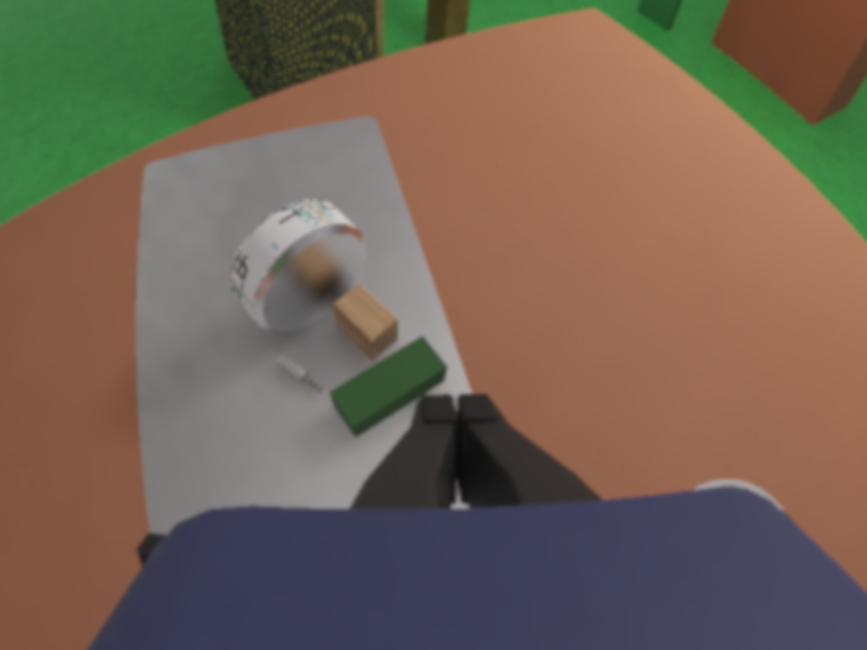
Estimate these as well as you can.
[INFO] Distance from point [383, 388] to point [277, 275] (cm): 9.0 cm
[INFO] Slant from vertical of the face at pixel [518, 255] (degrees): 90 deg
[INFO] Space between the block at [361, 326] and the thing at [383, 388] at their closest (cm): 1.1 cm
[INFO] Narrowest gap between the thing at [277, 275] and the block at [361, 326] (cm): 0.9 cm
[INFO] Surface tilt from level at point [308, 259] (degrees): 89 deg
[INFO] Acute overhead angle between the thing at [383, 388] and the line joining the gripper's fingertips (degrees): 35 deg
